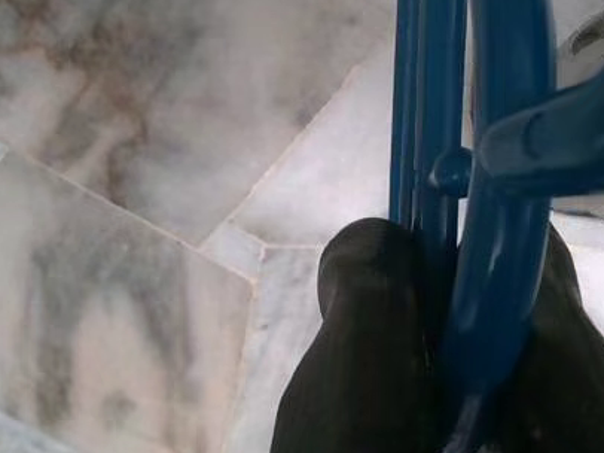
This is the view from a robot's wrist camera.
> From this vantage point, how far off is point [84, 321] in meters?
Around 0.706 m.
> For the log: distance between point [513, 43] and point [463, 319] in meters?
It's about 0.030 m.
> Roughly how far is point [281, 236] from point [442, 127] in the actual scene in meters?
Just about 0.548 m.
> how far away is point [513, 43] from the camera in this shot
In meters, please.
It's roughly 0.061 m from the lens.
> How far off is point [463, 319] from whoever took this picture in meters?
I'd estimate 0.064 m.
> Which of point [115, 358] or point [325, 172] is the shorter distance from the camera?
Looks like point [325, 172].
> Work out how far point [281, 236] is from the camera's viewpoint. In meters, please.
0.634 m, roughly.
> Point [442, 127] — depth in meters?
Approximately 0.088 m.
